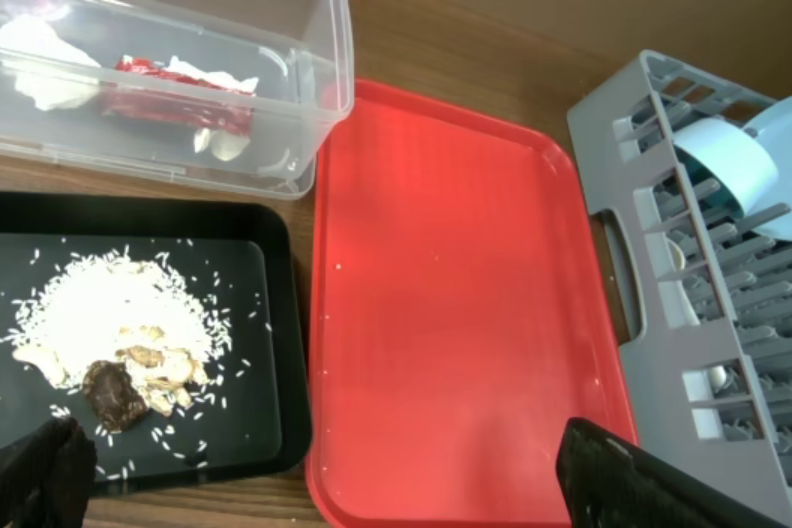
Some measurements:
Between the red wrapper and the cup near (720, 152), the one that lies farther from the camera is the cup.
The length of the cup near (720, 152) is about 10 cm.
